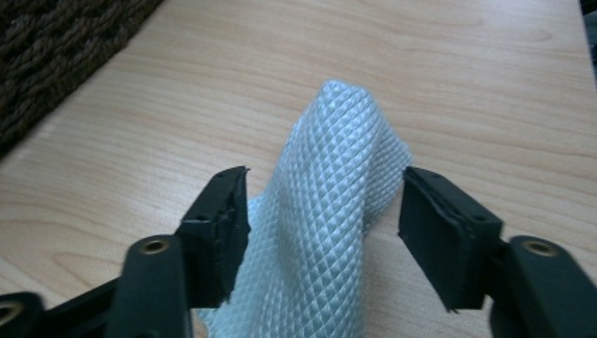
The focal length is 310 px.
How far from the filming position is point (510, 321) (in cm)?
6.0

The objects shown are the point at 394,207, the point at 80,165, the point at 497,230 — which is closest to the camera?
the point at 497,230

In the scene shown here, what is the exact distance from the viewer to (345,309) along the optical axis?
0.08 metres

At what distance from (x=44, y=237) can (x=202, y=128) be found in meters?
0.09

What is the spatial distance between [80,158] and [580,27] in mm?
316

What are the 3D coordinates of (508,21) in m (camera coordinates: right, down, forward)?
(0.144, -0.100, 0.208)

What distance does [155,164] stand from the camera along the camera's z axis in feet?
0.50

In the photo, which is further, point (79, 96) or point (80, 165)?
point (79, 96)

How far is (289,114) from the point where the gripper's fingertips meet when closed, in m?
0.07

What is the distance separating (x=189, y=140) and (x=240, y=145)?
1.07 inches

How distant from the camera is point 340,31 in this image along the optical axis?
0.20 meters

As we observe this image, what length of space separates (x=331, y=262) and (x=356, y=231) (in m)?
0.01

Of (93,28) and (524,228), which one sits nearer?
(524,228)

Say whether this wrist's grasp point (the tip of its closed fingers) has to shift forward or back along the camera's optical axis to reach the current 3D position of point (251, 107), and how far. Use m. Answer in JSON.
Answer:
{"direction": "forward", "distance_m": 0.058}

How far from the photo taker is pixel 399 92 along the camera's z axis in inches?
6.91

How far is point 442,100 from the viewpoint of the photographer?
172mm

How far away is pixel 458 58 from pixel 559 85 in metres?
0.06

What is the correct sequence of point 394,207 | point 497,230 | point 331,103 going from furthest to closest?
point 394,207 → point 331,103 → point 497,230

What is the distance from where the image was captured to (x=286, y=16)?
212 millimetres

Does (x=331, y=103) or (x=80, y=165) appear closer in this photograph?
(x=331, y=103)

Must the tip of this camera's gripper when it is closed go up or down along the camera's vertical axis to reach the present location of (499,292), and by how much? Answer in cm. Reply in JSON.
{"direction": "down", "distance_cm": 2.0}

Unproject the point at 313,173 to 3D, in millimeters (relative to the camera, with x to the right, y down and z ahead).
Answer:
(5, 2, 90)

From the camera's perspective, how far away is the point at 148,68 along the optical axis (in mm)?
188

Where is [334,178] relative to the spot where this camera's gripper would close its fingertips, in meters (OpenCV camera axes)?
(0.002, -0.004, -0.025)

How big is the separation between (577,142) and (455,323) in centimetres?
11.9

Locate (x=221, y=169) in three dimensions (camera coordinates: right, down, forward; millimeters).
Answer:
(-38, 0, 151)

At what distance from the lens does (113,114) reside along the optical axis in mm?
169
